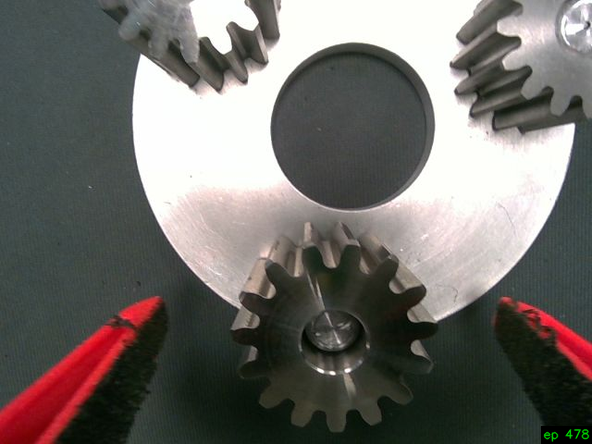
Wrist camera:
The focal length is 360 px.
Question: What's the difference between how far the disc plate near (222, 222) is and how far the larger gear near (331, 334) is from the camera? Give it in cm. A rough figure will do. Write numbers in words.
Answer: two centimetres

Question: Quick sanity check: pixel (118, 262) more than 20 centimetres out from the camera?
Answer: no

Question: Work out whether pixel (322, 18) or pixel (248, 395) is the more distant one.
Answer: pixel (248, 395)

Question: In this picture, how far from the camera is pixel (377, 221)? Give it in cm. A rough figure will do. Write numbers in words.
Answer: eleven centimetres

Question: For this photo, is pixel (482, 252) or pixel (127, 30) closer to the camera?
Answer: pixel (127, 30)

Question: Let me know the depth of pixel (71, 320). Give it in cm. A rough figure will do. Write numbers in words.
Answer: thirteen centimetres

